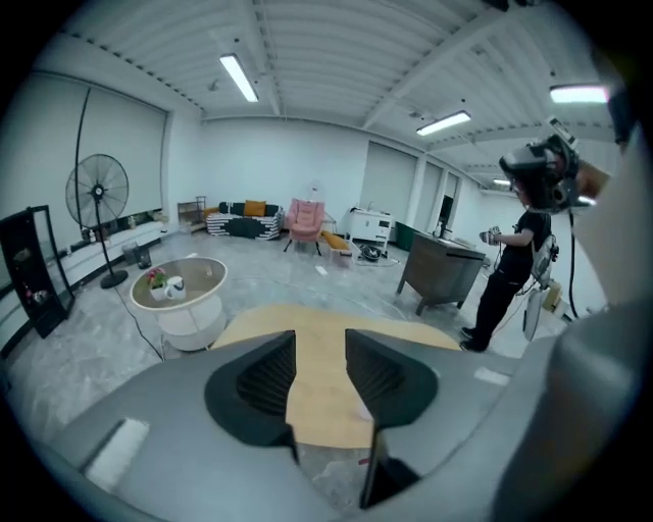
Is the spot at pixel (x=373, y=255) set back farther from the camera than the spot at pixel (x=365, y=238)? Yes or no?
no
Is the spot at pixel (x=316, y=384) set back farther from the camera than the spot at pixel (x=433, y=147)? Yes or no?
no
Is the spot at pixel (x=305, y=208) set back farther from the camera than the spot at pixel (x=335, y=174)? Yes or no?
no
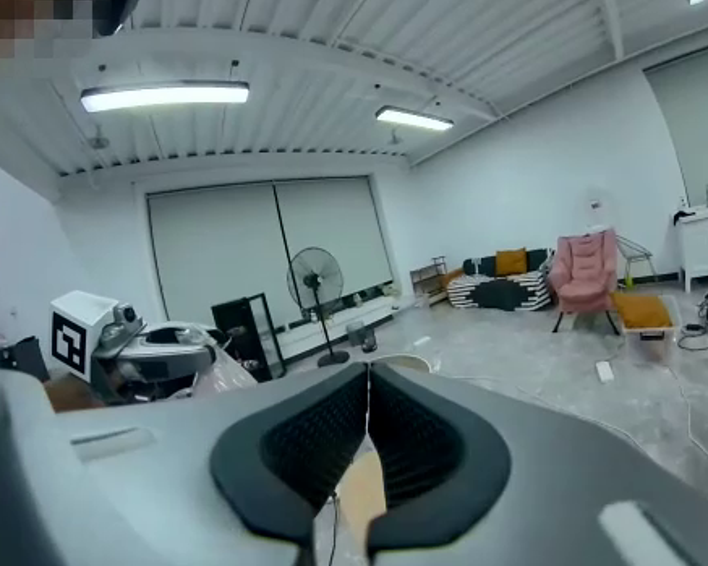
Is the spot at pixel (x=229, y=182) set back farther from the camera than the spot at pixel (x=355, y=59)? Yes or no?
yes
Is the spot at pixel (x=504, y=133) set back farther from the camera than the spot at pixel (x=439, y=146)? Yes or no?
no
